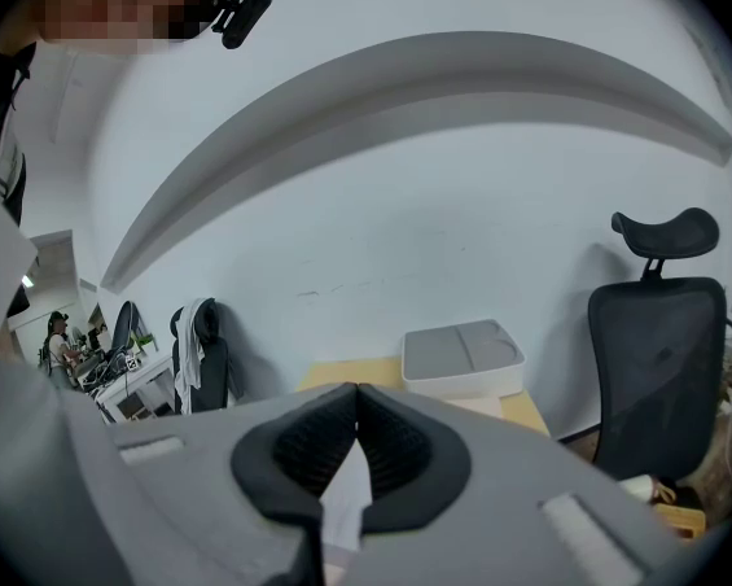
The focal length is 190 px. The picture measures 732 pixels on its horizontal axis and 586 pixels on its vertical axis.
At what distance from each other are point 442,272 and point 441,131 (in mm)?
363

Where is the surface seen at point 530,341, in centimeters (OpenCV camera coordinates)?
(50.5, 15.1, 49.8)

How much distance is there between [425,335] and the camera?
52.3 centimetres

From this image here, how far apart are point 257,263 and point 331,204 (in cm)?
32.3

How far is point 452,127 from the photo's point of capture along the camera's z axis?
1.235 ft

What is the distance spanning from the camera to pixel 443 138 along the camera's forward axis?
0.390m

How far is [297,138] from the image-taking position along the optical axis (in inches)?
17.61

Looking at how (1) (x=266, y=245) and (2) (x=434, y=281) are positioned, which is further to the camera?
(1) (x=266, y=245)

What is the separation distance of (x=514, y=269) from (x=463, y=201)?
0.226 m

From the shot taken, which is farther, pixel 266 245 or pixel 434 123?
pixel 266 245

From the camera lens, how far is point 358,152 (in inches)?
17.26

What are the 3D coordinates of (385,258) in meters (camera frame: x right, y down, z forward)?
(0.052, -0.091, 0.513)

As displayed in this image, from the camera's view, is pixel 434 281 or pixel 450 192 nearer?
pixel 450 192

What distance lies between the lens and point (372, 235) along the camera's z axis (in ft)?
1.643

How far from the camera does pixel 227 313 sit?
0.699 meters

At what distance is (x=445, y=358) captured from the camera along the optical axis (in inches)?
16.24

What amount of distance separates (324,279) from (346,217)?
0.189m

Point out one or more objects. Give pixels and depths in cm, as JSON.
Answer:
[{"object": "grey tray", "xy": [465, 358], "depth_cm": 38.9}]
